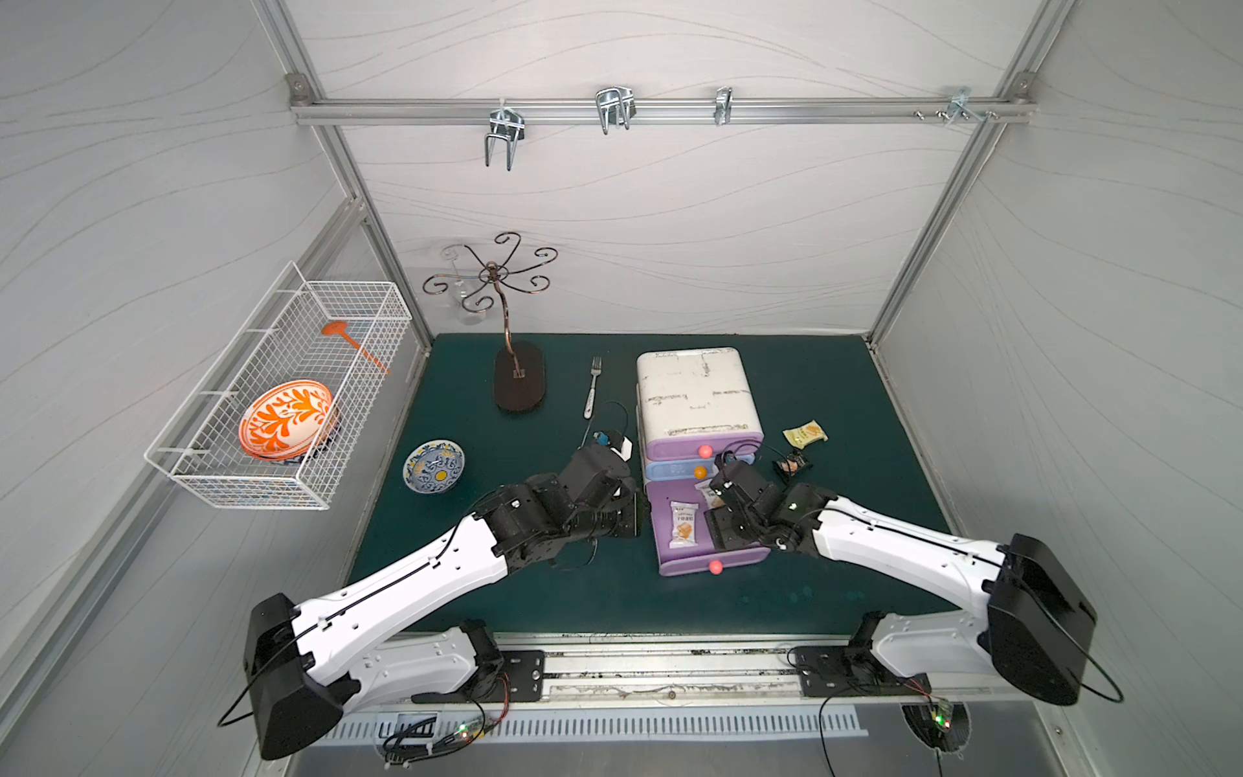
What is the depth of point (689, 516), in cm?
90.2
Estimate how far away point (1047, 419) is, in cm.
76.3
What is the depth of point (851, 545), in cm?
53.6
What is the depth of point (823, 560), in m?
0.584
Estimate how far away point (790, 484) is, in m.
0.972
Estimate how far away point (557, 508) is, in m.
0.543
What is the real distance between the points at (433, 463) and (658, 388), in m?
0.500
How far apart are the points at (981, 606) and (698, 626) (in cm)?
46.4
